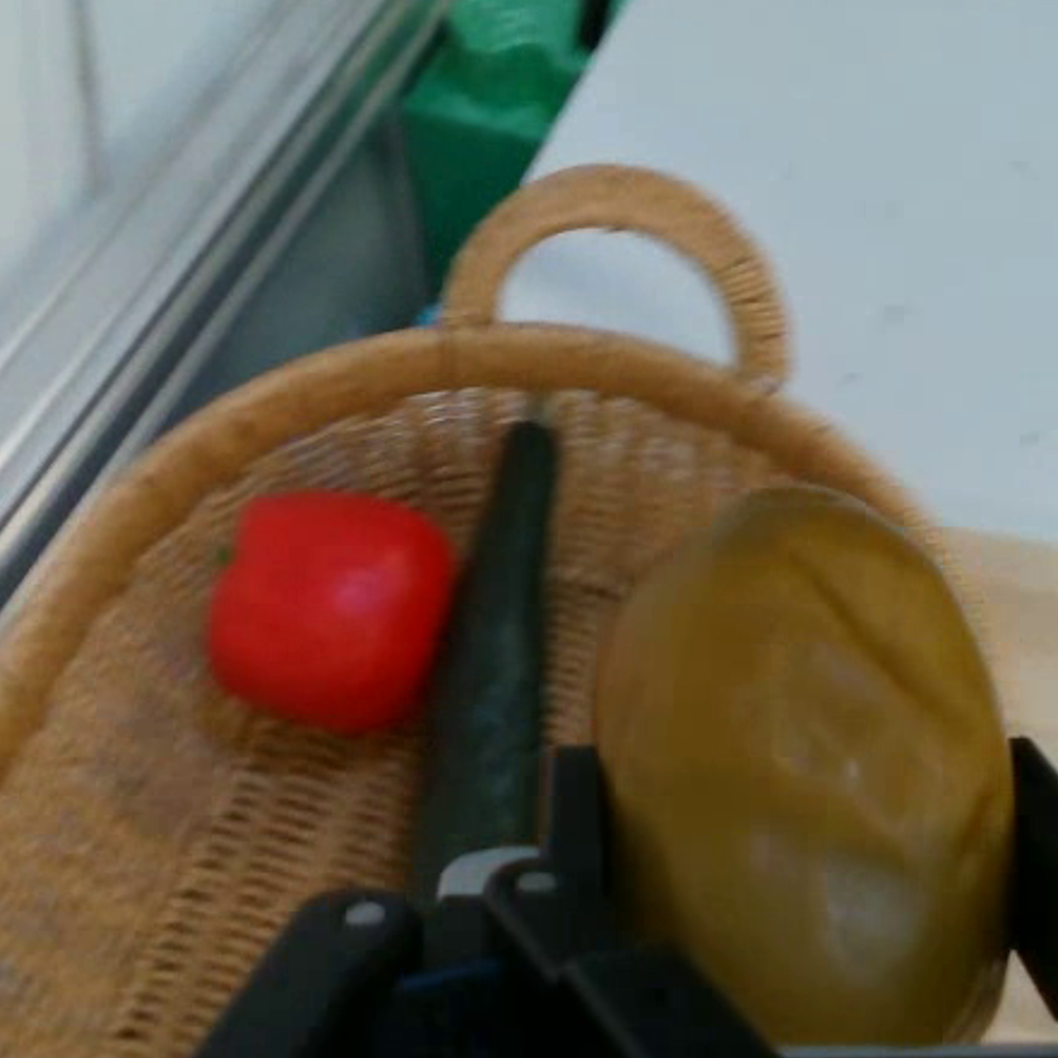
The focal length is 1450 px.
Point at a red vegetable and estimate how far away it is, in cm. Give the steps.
Position in the image: (330, 609)
Edges: (291, 722), (367, 494)
Apparent size = sqrt((367 - 291)^2 + (722 - 494)^2) = 240 px
Actual size ≈ 6.9 cm
Distance = focal length * actual size / apparent size = 1450 * 6.9 / 240 = 41.7 cm
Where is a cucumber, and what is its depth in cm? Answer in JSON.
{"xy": [498, 640], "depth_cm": 40.4}
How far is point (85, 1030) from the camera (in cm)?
39.8
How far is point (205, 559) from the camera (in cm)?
45.2
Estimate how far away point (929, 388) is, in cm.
53.7
